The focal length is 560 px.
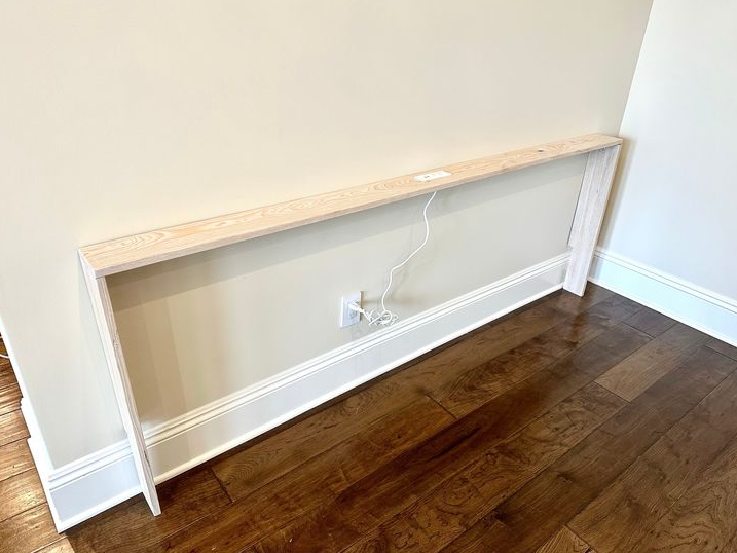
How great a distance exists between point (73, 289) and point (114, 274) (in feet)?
0.28

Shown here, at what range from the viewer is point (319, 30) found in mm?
1288

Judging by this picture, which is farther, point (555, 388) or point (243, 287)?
point (555, 388)

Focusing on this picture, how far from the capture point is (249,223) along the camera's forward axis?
1.29m

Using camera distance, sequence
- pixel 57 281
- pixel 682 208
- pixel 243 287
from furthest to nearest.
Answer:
pixel 682 208
pixel 243 287
pixel 57 281

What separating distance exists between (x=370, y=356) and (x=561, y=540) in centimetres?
78

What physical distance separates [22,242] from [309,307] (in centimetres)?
76

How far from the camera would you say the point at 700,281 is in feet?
7.46

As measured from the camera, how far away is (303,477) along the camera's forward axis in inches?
61.4

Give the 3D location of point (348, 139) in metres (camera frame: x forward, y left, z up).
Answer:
(1.47, 0.05, 0.36)

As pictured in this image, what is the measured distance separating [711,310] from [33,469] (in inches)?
97.1

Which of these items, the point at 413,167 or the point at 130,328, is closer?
the point at 130,328

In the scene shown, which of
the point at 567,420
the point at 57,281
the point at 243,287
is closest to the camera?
the point at 57,281

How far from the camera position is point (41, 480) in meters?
1.51

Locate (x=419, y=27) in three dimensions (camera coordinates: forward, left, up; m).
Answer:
(1.46, -0.13, 0.65)

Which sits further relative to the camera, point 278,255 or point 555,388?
point 555,388

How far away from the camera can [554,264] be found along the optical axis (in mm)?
2421

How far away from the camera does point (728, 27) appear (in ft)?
6.44

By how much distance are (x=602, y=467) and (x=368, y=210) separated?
3.35 ft

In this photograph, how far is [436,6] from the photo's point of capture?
1.46 m

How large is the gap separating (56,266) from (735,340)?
238 cm

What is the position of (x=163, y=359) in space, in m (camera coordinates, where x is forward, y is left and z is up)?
(1.39, 0.51, -0.21)

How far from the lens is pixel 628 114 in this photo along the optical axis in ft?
7.57
